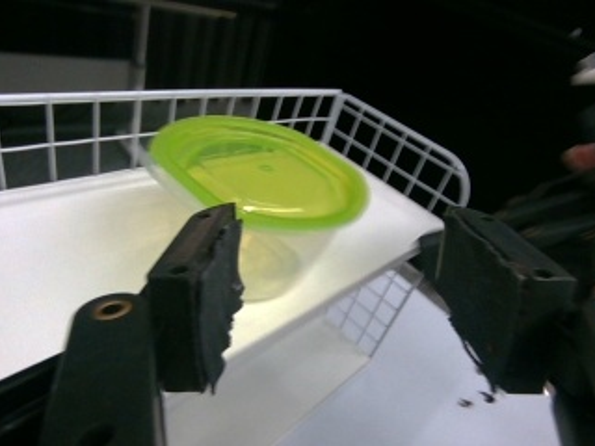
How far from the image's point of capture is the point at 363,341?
18.82 inches

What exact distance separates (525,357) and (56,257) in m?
0.20

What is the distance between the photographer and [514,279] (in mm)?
74

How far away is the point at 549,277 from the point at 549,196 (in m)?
0.16

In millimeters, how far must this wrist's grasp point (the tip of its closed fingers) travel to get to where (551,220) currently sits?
139

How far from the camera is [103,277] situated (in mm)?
197

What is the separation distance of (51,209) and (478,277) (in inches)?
8.88

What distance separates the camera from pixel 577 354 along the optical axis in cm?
6.7

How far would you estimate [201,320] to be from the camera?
77mm

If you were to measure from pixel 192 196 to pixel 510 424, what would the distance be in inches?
17.97

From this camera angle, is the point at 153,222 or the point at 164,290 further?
the point at 153,222

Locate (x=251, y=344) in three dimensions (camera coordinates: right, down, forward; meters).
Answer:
(-0.021, 0.057, 0.187)

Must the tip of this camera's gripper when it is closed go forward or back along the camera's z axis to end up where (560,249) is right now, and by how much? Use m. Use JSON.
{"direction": "forward", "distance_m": 0.059}

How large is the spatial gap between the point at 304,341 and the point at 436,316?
0.22m

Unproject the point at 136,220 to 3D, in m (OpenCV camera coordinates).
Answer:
(-0.095, -0.002, 0.239)

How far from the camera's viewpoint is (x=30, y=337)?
6.39 inches

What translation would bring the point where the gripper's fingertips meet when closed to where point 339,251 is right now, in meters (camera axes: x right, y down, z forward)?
(0.017, 0.012, 0.156)

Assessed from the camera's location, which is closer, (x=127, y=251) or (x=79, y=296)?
(x=79, y=296)

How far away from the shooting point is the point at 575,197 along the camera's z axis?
19.5 cm

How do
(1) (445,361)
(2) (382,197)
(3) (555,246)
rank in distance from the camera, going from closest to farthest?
(3) (555,246)
(2) (382,197)
(1) (445,361)

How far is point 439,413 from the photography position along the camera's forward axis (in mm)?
430

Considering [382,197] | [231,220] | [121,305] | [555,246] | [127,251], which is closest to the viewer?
[121,305]

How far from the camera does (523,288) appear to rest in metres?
0.07

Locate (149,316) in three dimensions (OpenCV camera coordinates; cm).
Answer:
(-2.5, 1.6, 7.0)

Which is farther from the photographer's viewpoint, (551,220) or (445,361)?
(445,361)

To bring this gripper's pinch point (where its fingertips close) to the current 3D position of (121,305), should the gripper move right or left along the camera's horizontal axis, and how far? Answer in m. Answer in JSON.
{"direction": "left", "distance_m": 0.042}

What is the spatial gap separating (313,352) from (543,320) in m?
0.38
